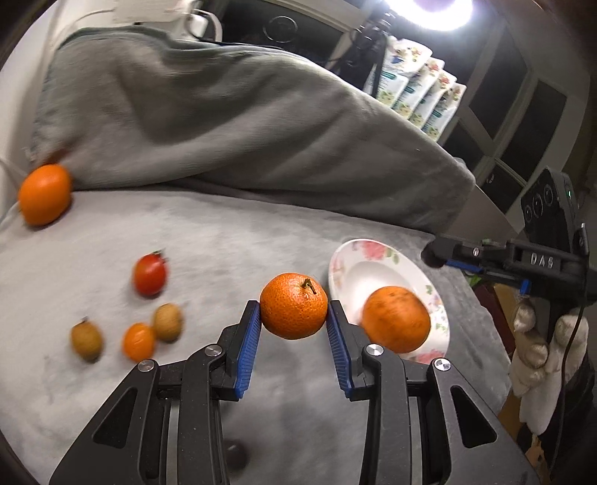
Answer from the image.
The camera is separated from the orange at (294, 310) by 10.8 cm.
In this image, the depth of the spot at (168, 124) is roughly 20.6 cm.
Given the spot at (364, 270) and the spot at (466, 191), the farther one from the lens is the spot at (466, 191).
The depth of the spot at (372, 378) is 6.8 cm.
